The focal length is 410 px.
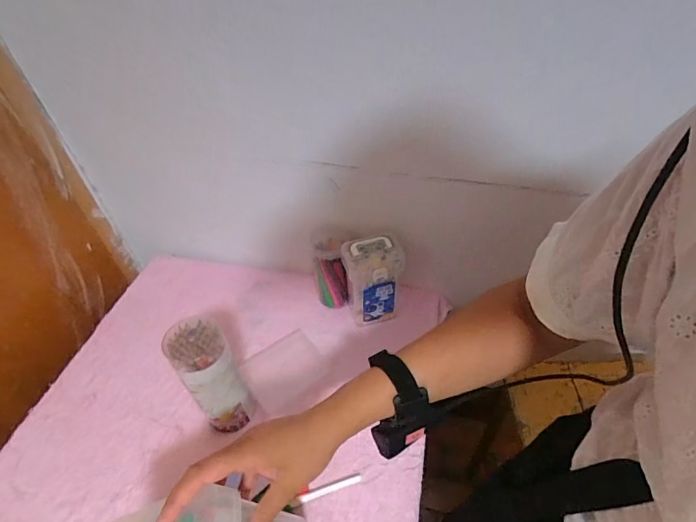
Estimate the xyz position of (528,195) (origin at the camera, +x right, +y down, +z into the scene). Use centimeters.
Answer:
(25.7, -9.3, 57.4)

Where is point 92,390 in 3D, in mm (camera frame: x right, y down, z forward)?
(-395, 203, 663)

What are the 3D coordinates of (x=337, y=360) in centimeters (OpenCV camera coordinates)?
(-1.6, 16.0, 66.3)

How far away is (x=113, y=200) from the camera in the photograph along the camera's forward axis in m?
0.855

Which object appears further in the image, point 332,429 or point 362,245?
point 362,245

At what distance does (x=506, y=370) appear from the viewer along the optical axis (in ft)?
1.376

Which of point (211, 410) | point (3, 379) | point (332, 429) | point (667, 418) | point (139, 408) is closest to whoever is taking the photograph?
point (667, 418)

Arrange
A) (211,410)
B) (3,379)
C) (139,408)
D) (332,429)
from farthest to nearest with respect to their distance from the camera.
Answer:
(3,379) → (139,408) → (211,410) → (332,429)

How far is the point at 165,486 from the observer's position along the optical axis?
0.534m

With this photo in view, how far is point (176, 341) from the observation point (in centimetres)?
49.0

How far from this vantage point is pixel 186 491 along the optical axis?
345 millimetres

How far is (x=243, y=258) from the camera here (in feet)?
3.164

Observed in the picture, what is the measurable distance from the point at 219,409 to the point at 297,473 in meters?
0.217

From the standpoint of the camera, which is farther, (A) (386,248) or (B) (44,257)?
(B) (44,257)

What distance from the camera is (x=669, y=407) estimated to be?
24.3 cm

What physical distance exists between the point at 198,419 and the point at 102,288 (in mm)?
446

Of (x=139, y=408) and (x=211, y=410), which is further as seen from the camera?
(x=139, y=408)

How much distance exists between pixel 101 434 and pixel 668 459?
0.681 m

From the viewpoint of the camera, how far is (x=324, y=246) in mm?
721

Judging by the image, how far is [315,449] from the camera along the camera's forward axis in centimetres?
37.6

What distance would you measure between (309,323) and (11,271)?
488 mm

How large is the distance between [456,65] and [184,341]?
0.465 meters

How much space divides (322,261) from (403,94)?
27.9 cm
